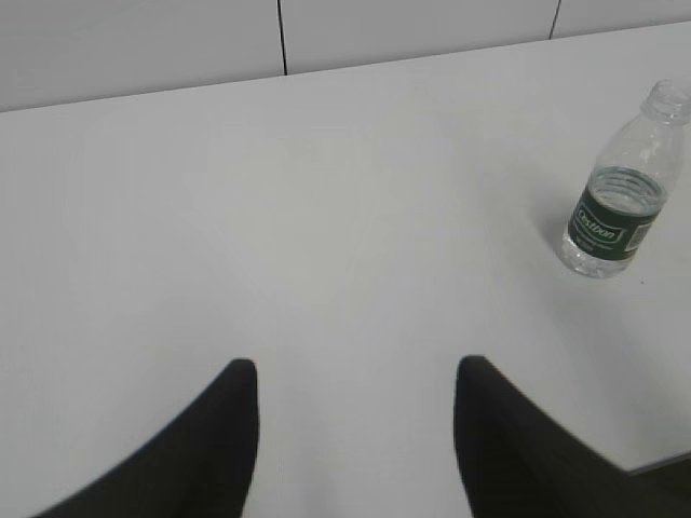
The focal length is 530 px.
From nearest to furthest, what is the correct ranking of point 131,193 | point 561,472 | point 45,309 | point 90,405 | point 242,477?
point 561,472
point 242,477
point 90,405
point 45,309
point 131,193

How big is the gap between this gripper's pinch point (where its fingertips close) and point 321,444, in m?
0.276

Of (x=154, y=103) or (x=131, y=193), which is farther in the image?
(x=154, y=103)

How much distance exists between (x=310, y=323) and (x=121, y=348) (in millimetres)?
155

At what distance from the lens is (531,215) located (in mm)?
528

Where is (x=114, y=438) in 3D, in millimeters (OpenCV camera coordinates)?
(-165, 141, 383)

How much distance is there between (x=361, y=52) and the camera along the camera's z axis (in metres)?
0.700

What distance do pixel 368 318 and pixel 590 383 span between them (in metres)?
0.174

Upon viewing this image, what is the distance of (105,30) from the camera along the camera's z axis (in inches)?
23.88

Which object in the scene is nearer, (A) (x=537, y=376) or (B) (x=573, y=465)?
(B) (x=573, y=465)

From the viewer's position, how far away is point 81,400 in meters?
0.405

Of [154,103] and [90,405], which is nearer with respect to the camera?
[90,405]

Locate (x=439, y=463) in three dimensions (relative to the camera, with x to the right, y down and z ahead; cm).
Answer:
(6.4, 15.0, 36.1)

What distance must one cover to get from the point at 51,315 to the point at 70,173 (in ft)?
0.662

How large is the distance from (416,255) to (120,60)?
426mm

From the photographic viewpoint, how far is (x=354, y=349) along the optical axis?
0.427 m

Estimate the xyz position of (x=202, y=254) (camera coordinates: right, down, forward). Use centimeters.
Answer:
(-13.6, 1.2, 50.5)

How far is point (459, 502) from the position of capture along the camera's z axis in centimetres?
34.4

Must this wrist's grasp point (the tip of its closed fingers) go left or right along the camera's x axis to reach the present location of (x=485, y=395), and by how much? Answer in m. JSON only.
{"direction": "right", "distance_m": 0.023}

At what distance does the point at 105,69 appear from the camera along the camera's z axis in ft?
2.091

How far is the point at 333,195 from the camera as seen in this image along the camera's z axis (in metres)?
0.558

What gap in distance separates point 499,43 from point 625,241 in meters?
0.420

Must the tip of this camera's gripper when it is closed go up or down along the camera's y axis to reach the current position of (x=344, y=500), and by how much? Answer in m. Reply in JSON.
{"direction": "down", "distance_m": 0.133}

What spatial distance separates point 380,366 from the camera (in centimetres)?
41.5

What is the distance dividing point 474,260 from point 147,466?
0.436 meters

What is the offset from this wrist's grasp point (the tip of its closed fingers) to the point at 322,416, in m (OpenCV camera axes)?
(-0.020, 0.092, 0.269)

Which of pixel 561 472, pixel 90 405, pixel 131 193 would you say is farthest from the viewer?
pixel 131 193
